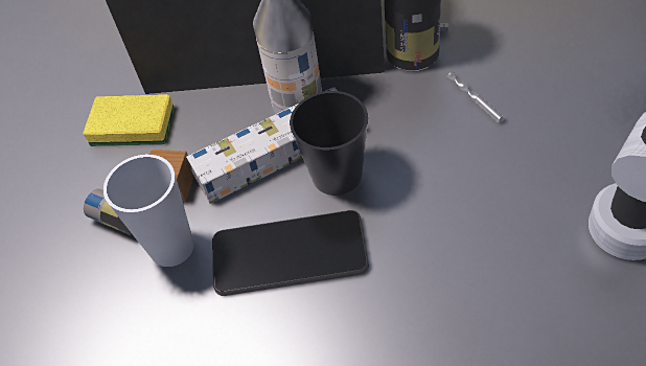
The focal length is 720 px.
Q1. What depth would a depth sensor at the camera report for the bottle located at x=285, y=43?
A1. Approx. 0.759 metres.

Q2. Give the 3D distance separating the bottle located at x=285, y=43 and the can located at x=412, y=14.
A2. Approx. 0.154 metres.

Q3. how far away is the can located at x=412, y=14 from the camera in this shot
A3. Approx. 0.807 metres.

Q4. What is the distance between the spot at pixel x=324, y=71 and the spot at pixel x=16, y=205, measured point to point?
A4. Approx. 0.387 metres.

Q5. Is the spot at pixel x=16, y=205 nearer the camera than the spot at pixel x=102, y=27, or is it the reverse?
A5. The spot at pixel x=16, y=205.

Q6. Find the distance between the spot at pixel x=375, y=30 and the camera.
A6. Approx. 0.833 metres.

